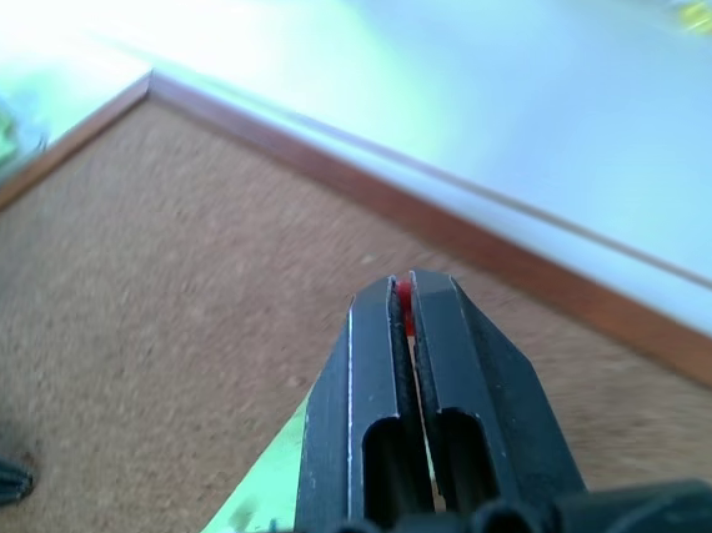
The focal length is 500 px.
between the spot at x=668, y=362 and the red pushpin @ x=405, y=295 which is further from camera
The spot at x=668, y=362

between the spot at x=312, y=226 and the spot at x=145, y=380 which is further from camera
The spot at x=312, y=226

between the spot at x=405, y=169 and the spot at x=370, y=412 which is further from camera
The spot at x=405, y=169

